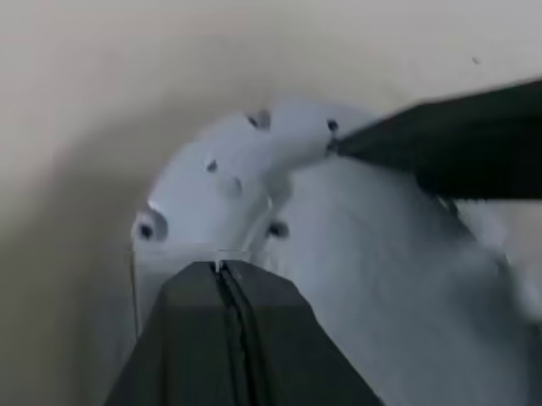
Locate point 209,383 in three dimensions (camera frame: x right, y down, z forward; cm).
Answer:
(-0.6, 1.8, 6.5)

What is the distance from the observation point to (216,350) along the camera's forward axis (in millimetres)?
70

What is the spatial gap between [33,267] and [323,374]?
0.230 feet

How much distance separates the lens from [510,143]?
0.129 metres

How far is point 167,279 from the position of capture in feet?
0.339

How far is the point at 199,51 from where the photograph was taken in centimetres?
17.2

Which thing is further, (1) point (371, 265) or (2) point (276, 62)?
(2) point (276, 62)

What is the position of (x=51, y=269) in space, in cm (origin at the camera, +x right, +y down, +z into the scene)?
(-4.1, 1.2, 12.1)

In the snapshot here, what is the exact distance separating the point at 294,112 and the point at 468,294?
4.9 centimetres

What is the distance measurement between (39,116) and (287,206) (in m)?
0.056

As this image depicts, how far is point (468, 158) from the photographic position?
0.131m

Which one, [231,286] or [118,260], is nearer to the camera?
[231,286]

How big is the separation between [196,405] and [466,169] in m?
0.087

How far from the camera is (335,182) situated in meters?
0.131

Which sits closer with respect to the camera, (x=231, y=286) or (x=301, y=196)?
(x=231, y=286)

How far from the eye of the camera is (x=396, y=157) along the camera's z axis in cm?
13.3

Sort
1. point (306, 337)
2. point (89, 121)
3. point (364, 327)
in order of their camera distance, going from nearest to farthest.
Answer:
point (306, 337) → point (364, 327) → point (89, 121)

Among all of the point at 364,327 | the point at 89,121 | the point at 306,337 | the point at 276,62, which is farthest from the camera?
the point at 276,62

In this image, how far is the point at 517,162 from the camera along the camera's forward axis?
0.134 metres

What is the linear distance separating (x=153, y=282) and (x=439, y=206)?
6.4 centimetres

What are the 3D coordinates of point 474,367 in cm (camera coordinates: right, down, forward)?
(3.6, 2.9, 12.4)

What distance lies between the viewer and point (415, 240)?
133mm
